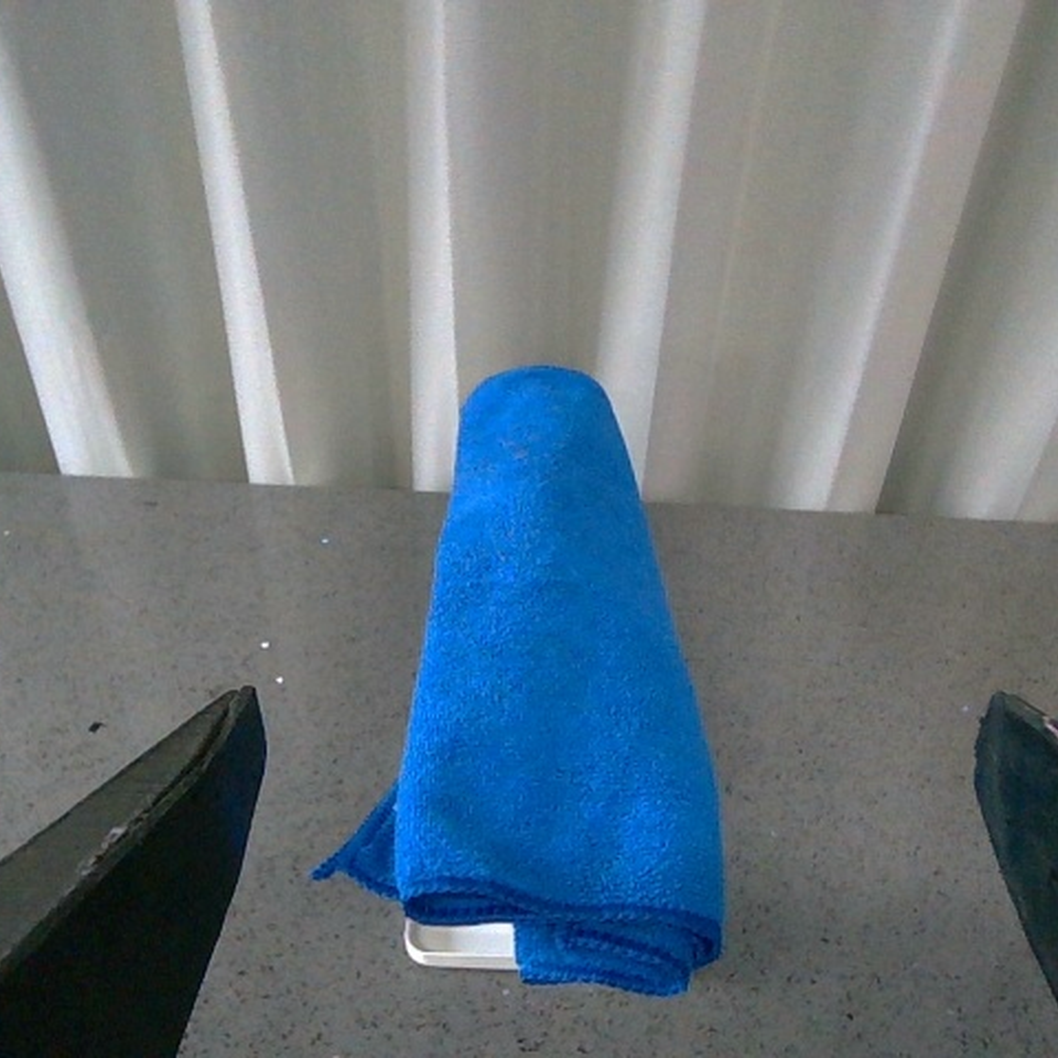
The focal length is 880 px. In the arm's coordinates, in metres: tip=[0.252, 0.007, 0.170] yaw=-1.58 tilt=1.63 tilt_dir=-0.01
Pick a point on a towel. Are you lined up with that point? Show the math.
Towel: pixel (554, 664)
Going straight down, the gripper lands: below the picture
Offset right in the picture ≈ 0.005 m
Offset up in the picture ≈ 0.211 m
Picture right, in the arm's axes = (cos(yaw), sin(yaw)) = (cos(-1.58), sin(-1.58)) = (-0.009, -1.000)
Picture up, in the arm's axes = (-sin(yaw), cos(yaw)) = (1.000, -0.009)
Move = offset right × picture right + offset up × picture up = 0.005 × (-0.009, -1.000) + 0.211 × (1.000, -0.009) = (0.211, -0.007) m
New position = tip + move = (0.252, 0.007) + (0.211, -0.007) = (0.463, 0.000) m
Distance to move = √(0.211² + (-0.007)²) = 0.211 m
Lined up (within 0.02 m)? 0.211 ≥ 0.02, so no
